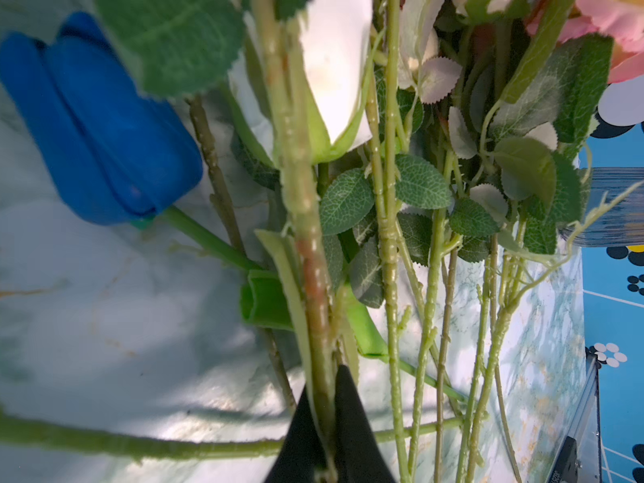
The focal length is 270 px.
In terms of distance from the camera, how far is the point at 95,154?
0.065 m

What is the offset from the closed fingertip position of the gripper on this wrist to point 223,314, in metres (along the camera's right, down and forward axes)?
(-0.038, -0.019, 0.008)

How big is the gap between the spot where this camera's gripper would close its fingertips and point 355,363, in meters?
0.020

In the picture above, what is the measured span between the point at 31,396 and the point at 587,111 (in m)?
0.223

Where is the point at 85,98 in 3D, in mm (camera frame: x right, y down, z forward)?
(-56, -32, 62)

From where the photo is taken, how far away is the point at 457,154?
0.471ft

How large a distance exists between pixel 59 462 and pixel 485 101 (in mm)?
204

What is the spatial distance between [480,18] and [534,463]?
18.09 inches

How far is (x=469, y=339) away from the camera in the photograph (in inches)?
9.21

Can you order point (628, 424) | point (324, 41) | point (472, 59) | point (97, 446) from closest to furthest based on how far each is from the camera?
point (324, 41) → point (97, 446) → point (472, 59) → point (628, 424)

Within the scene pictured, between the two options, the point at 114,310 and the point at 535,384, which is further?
the point at 535,384

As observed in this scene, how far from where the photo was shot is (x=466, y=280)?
227 millimetres

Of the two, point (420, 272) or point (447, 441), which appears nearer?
point (420, 272)

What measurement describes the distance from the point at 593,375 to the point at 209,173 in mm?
803

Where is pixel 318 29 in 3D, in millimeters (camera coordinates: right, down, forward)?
(-1, -48, 63)

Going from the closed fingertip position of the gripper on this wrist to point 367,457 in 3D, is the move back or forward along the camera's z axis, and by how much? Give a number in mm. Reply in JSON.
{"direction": "back", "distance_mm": 37}

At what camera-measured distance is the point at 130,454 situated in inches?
3.55

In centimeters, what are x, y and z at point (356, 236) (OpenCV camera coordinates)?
(1.5, -0.2, 11.7)

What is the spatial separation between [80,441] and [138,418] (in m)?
0.014

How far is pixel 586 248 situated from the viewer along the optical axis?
0.534m

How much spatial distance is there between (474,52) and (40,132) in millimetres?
170

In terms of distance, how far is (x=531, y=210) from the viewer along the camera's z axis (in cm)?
12.0

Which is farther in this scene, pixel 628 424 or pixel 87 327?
pixel 628 424

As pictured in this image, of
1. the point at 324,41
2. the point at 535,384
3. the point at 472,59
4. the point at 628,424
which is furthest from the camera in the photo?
the point at 628,424

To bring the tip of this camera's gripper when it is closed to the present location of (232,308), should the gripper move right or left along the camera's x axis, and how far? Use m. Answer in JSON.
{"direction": "left", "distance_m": 0.036}

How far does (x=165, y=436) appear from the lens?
9.6 centimetres

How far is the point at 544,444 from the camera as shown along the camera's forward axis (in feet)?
1.211
